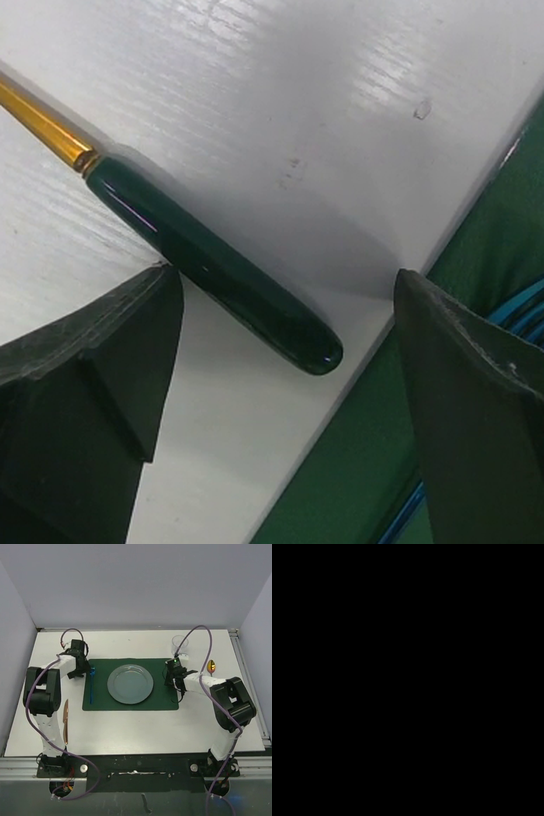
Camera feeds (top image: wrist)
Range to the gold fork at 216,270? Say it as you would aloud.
Fourteen centimetres

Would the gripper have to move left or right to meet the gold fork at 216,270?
Left

